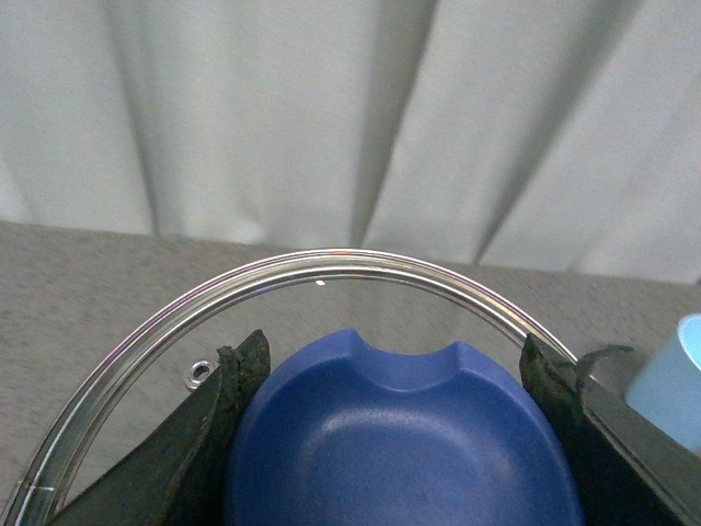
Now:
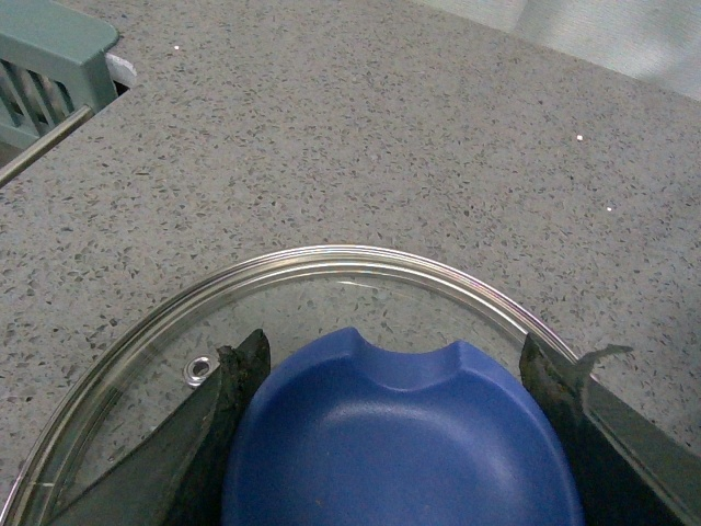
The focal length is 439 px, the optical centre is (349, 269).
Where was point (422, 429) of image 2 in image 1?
moved
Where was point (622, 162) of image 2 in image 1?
[206, 337]
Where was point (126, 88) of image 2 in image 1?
out of view
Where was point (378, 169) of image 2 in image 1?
out of view
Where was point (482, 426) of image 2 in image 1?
moved
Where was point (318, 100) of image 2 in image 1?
out of view
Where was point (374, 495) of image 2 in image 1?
moved
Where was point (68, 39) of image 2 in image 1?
out of view
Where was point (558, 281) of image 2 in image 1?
hidden
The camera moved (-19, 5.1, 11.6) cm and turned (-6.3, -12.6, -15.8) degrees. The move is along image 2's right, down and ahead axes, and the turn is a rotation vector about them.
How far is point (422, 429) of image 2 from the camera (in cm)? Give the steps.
Match in image 1: it moved, so can't triangulate
Estimated depth ≈ 7.9 cm
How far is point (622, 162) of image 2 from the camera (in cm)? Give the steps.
Match in image 1: (206, 337)
Lens distortion: small
Corrected for the turn = (206, 337) rotated by (6.3, 12.6, 15.8) degrees = (301, 260)
Shift in x = 301 − 622 = -321 px
Pixels from centre = 301 − 349 = -48 px
Depth = (focal length × move right − pixels from centre × move ahead) ÷ shift = (439 × (-19) − (-48) × 11.6) ÷ (-321) = (-8341 − (-556.8)) ÷ (-321) = -7784.2 ÷ (-321) = 24.2 cm
